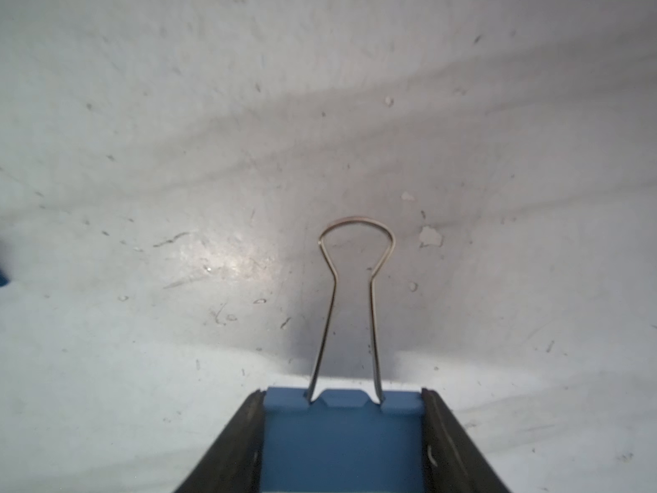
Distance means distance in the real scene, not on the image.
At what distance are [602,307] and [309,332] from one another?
0.108 m

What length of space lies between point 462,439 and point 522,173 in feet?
0.241

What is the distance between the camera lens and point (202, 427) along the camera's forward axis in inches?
4.91

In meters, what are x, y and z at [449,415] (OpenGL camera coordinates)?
(0.035, -0.046, -0.080)

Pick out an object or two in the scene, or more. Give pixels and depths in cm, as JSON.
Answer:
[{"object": "blue clip", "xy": [342, 447], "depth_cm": 7.7}]

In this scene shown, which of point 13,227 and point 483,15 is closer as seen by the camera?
point 483,15

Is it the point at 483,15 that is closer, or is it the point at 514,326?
the point at 483,15

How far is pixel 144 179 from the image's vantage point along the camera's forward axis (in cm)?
9.1

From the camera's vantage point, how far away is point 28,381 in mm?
120

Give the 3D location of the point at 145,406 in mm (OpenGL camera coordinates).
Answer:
(-76, -62, -122)

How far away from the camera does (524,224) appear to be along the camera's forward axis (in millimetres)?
89

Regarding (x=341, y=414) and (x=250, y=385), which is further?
(x=250, y=385)

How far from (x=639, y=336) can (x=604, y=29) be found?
101 mm

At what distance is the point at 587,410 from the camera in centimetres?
11.2

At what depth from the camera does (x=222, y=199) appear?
9.2 cm

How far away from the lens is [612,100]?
76 mm

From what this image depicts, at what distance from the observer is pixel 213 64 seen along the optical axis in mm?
79

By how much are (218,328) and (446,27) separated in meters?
0.115
